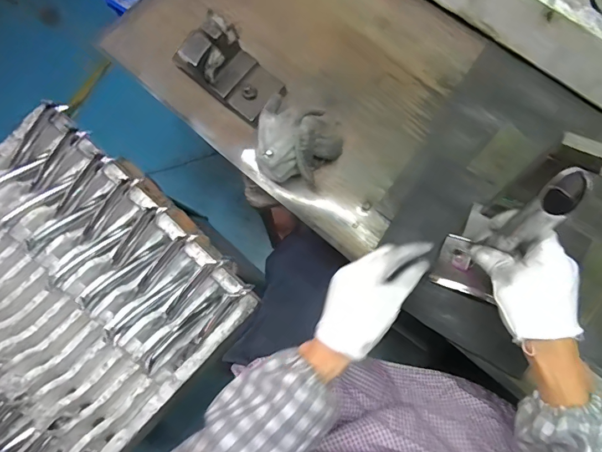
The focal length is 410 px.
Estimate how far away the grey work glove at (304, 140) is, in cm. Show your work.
Opposite edges: (280, 94), (280, 184)
Physical size ≈ 10.3 cm
Size in the image = 184 - 94 = 90 px
Depth = focal length · physical size / size in the image = 410 · 10.3 / 90 = 46.9 cm
